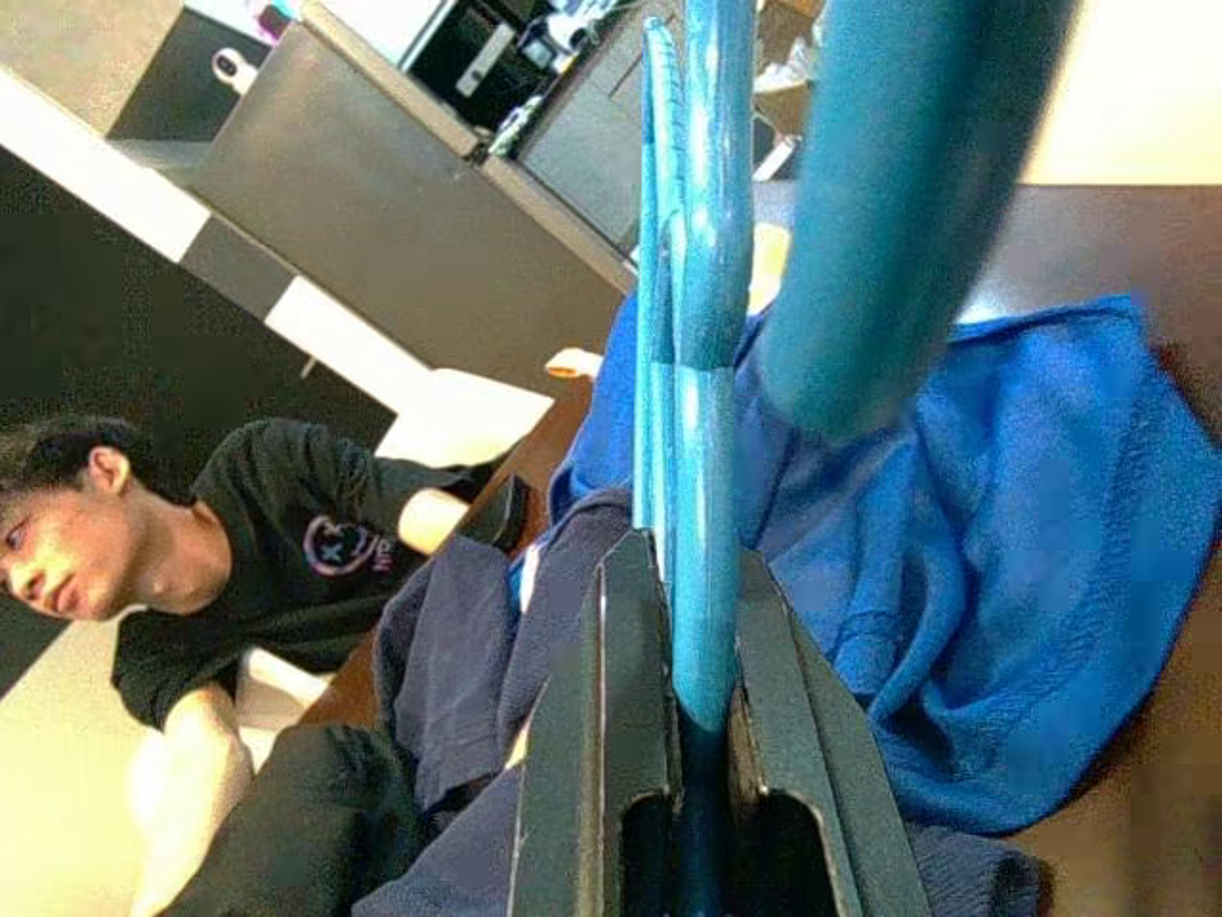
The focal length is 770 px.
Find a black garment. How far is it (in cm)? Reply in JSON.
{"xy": [308, 505], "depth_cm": 89.0}
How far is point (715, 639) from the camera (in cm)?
7.2
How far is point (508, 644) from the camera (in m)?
0.281
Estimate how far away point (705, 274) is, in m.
0.069
